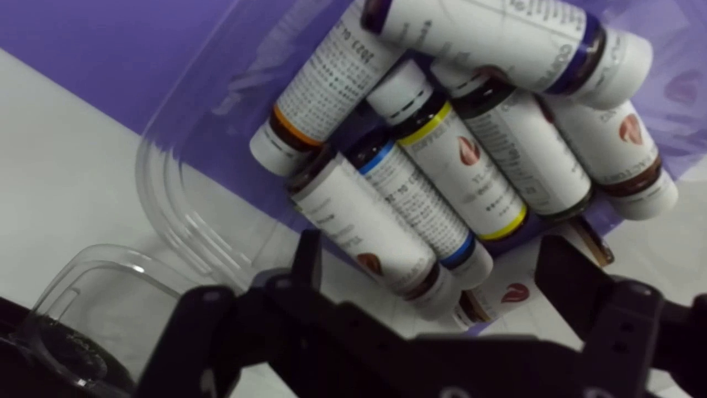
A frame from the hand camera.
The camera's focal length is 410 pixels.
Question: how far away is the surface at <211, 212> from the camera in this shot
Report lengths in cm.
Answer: 19.5

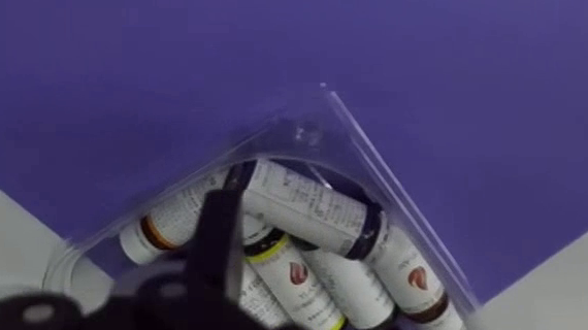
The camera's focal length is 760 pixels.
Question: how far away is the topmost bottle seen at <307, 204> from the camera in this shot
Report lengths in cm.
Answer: 30.2

